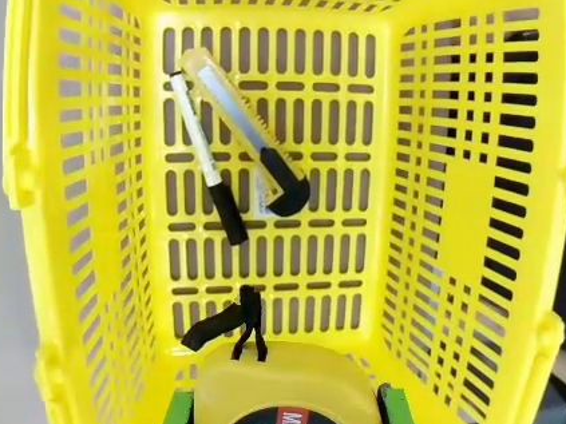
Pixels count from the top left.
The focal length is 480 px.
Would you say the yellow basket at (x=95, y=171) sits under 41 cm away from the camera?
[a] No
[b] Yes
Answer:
[b]
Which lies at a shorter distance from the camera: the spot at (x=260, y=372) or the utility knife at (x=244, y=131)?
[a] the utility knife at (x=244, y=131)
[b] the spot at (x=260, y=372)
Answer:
[b]
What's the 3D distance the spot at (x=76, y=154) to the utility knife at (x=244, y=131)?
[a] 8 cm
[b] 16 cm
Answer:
[b]
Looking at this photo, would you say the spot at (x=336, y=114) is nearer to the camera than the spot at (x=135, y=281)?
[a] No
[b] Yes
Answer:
[a]
